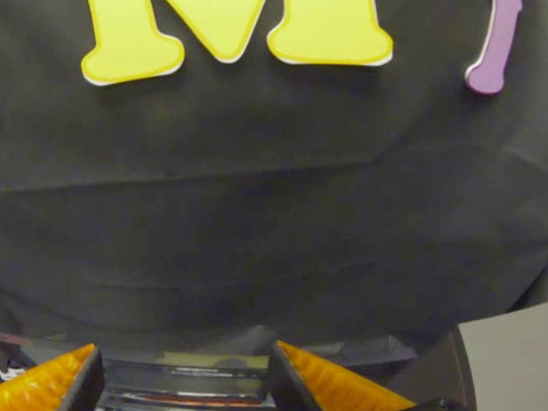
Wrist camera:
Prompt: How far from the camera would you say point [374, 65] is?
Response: 36.6 cm.

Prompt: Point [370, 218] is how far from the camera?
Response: 55.7 cm.

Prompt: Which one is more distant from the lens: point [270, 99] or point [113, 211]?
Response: Point [113, 211].

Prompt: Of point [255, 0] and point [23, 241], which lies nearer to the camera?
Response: Point [255, 0].

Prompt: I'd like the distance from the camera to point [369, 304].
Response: 72.0 cm.

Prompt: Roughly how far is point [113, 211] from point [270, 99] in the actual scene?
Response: 30.1 cm.

